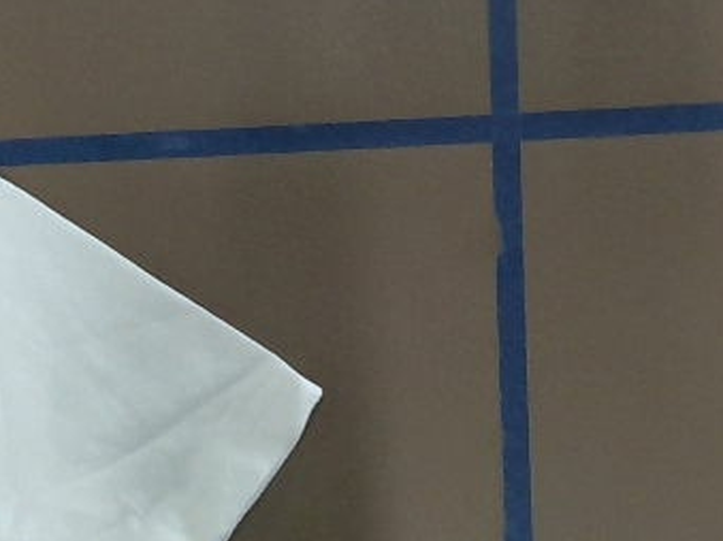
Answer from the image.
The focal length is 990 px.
Relative to the camera, the point at column 696, row 37 sits at a depth of 34.7 cm.
The actual distance between the point at column 408, row 446 and the point at column 625, row 1 is close to 17.6 cm.
Seen from the camera, the point at column 694, row 427 lies at a depth of 34.2 cm.
From the look of it, the point at column 625, row 1 is 35.0 cm from the camera.
From the viewpoint of this photo, the point at column 222, row 514 is 35.8 cm away.
The real-world distance between the point at column 222, row 514 and the point at column 696, row 37 is approximately 24.0 cm.
The 3D distance between the point at column 694, row 427 and the point at column 173, row 429 comes to 18.7 cm.
Looking through the camera, the point at column 581, row 339 is about 34.7 cm away.
